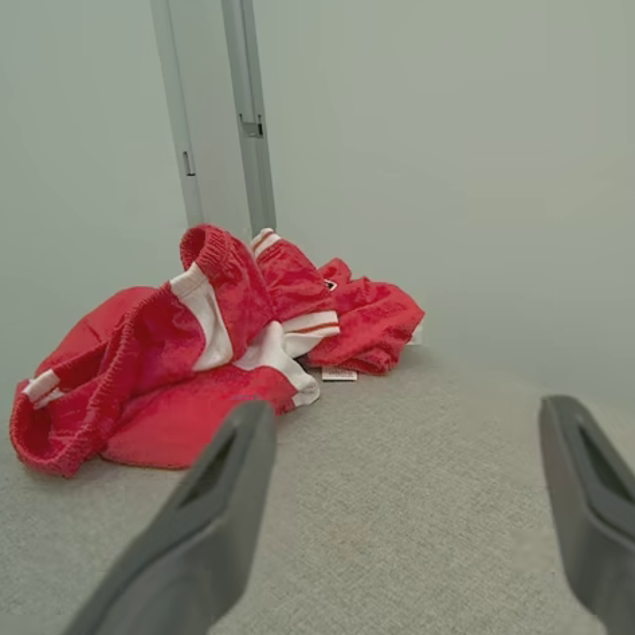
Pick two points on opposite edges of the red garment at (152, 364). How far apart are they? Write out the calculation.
Actual size ~ 27.2 cm
Edges: (9, 433), (348, 271)
Size in the image = sqrt((348 - 9)**2 + (433 - 271)**2) = 376 px
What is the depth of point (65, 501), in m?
0.371
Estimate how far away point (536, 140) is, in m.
0.724
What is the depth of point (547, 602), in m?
0.282
